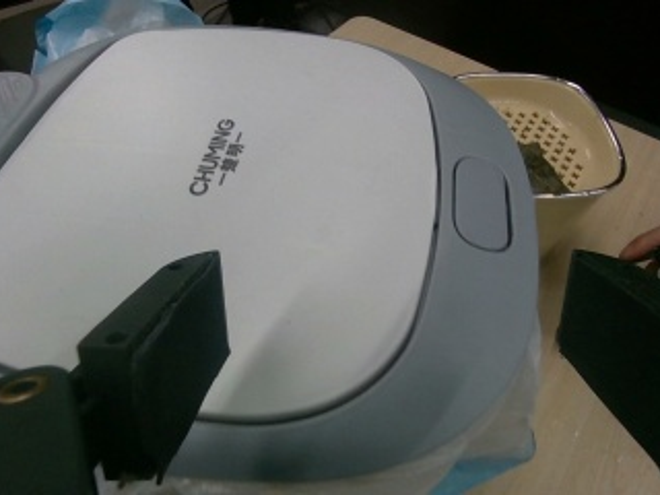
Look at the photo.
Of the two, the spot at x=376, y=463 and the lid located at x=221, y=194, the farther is the lid located at x=221, y=194.
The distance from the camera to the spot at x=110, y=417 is 6.6 cm.
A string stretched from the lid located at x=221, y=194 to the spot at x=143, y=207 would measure 2.6 cm.
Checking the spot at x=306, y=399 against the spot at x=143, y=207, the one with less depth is the spot at x=306, y=399.
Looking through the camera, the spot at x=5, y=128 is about 16.3 cm away.
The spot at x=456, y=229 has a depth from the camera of 14.8 cm.
